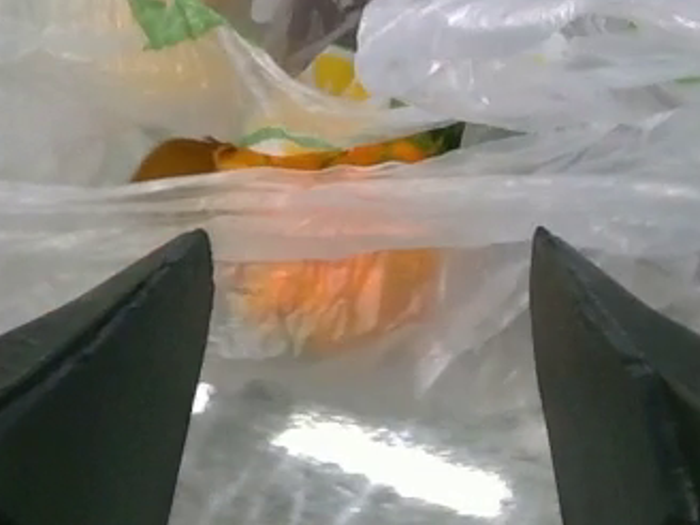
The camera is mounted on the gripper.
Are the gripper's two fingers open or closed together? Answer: The fingers are open, with a wide gap between them.
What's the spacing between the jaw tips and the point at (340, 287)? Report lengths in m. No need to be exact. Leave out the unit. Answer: 0.13
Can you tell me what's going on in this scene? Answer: Two dark gripper fingers reach in from the left and right sides toward a bunch of translucent plastic bags. Something orange shows through the plastic in the middle, with bits of green and yellow visible further back. Below the bags is a shiny grey surface with a bright reflection of light.
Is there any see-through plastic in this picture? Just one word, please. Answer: Yes
